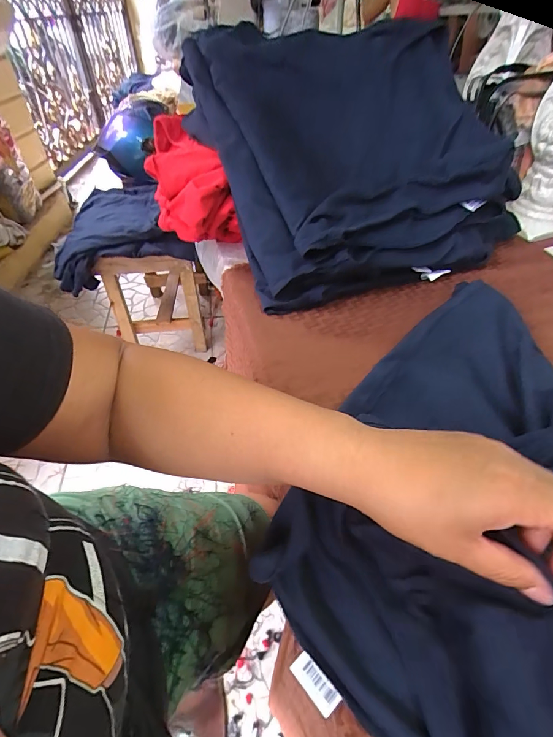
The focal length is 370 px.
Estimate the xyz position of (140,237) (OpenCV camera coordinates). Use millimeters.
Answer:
(-370, -356, 1002)

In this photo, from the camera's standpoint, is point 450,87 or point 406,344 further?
point 450,87

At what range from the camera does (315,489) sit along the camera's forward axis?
214 millimetres

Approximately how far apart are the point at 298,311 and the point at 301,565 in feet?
0.992

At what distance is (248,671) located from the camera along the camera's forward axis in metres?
0.753

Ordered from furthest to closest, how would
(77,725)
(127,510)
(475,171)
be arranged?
1. (475,171)
2. (127,510)
3. (77,725)

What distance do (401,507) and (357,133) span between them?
514mm

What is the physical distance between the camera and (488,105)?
584mm

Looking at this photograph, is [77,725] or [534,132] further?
[534,132]

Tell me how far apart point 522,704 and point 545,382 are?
24.7cm

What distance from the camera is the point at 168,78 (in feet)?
5.256

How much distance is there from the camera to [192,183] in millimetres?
526

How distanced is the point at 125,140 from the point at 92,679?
1.472 meters

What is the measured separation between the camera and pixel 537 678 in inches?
7.03

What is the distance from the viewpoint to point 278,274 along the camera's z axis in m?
0.445

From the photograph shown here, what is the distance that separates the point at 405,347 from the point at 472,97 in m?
0.535

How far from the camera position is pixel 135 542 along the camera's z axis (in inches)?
14.85

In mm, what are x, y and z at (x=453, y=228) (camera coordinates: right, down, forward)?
(237, -188, 494)

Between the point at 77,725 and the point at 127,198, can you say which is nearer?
the point at 77,725

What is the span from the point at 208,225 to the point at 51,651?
0.509 metres

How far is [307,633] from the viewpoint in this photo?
233 mm

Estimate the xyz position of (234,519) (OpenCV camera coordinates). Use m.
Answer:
(-0.052, 0.187, 0.457)

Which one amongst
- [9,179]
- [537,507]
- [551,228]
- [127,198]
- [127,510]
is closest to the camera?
[537,507]
